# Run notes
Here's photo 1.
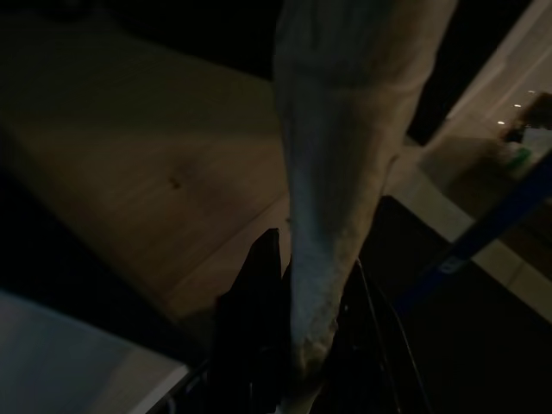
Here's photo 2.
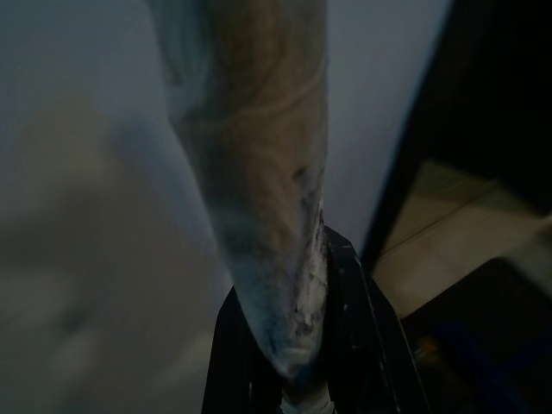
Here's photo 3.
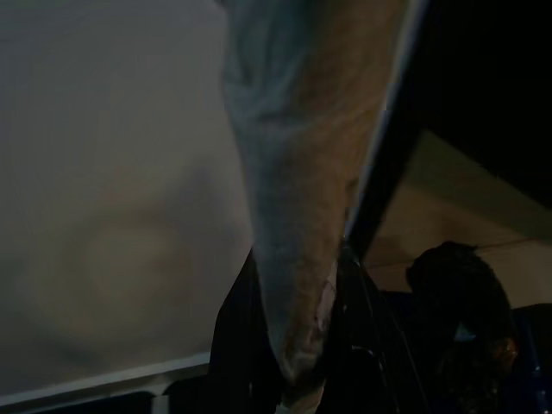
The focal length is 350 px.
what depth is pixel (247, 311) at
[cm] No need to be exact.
7 cm

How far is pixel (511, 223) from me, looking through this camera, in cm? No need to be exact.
96 cm

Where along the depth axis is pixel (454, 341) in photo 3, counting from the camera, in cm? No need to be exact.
56 cm

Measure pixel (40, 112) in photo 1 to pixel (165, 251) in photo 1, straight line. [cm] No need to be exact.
48 cm

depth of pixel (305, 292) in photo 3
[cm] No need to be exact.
6 cm

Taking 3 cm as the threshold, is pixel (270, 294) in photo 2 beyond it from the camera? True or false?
true

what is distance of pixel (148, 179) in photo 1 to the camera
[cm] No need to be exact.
85 cm

